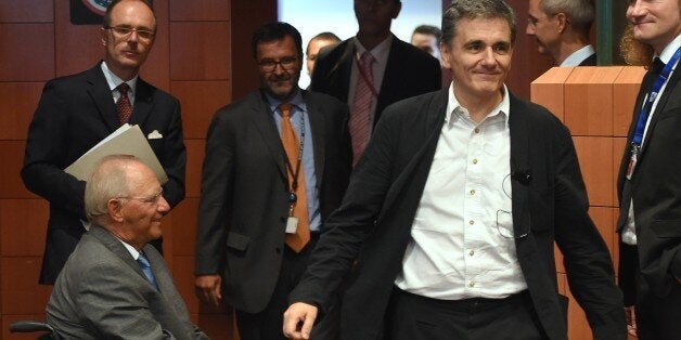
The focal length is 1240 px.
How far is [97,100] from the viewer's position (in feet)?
14.8

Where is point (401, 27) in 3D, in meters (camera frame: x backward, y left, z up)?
(-8.82, -0.43, 1.01)

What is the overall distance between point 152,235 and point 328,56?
2.47 metres

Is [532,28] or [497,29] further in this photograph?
[532,28]

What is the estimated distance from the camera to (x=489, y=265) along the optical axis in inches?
126

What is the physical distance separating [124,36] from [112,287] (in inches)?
54.4

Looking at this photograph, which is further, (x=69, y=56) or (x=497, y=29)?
(x=69, y=56)

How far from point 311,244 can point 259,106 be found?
0.59 meters

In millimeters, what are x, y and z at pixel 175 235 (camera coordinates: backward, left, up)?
(-6125, 815, -323)

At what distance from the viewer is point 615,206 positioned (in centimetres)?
462

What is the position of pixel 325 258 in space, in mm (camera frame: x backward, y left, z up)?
(-3340, 39, -237)

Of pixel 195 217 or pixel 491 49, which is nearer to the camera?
pixel 491 49

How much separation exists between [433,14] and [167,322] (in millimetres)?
5455

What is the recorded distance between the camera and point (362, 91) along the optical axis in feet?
19.2

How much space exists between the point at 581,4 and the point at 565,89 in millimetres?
807

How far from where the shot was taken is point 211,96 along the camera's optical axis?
6.03 meters

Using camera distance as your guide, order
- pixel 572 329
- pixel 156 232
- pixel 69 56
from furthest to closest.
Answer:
pixel 69 56, pixel 572 329, pixel 156 232

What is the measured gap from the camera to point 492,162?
3.25 metres

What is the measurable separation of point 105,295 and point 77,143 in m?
1.17

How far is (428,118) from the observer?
10.9 feet

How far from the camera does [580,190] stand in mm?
3320

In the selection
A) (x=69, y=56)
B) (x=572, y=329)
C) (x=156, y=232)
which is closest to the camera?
(x=156, y=232)

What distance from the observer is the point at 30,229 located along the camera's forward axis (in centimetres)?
606
